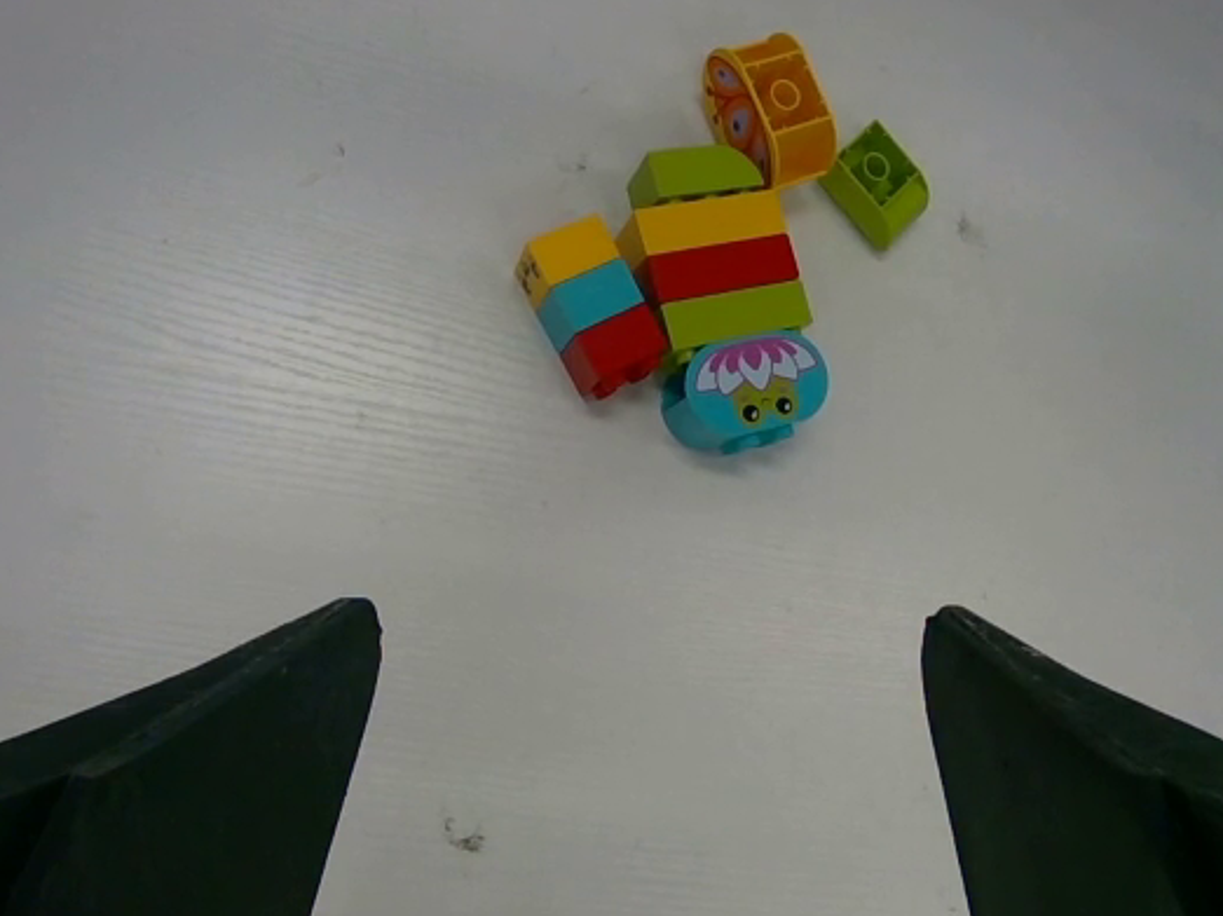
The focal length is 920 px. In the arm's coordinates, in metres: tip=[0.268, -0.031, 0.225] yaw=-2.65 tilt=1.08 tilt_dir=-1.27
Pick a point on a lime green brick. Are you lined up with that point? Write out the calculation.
Lime green brick: at (711, 169)
Spot straight below the gripper: (473, 649)
Gap right in the picture ≈ 0.079 m
Gap up in the picture ≈ 0.189 m
Picture right, in the arm's axes = (cos(yaw), sin(yaw)) = (cos(-2.65), sin(-2.65)) = (-0.882, -0.472)
Picture up, in the arm's axes = (-sin(yaw), cos(yaw)) = (0.472, -0.882)
Move = gap right × picture right + gap up × picture up = 0.079 × (-0.882, -0.472) + 0.189 × (0.472, -0.882) = (0.020, -0.204) m
Target = tip + move = (0.268, -0.031) + (0.020, -0.204) = (0.288, -0.235) m
Distance to move = √(0.020² + (-0.204)²) = 0.205 m
Lined up (within 0.02 m)? 0.205 ≥ 0.02, so no
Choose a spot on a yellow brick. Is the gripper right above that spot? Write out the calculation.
Yellow brick: at (579, 247)
Spot straight below the gripper: (473, 649)
Gap right in the picture ≈ 0.027 m
Gap up in the picture ≈ 0.149 m
Picture right, in the arm's axes = (cos(yaw), sin(yaw)) = (cos(-2.65), sin(-2.65)) = (-0.882, -0.472)
Picture up, in the arm's axes = (-sin(yaw), cos(yaw)) = (0.472, -0.882)
Move = gap right × picture right + gap up × picture up = 0.027 × (-0.882, -0.472) + 0.149 × (0.472, -0.882) = (0.047, -0.144) m
Target = tip + move = (0.268, -0.031) + (0.047, -0.144) = (0.315, -0.175) m
Distance to move = √(0.047² + (-0.144)²) = 0.151 m
Lined up (within 0.02 m)? 0.151 ≥ 0.02, so no
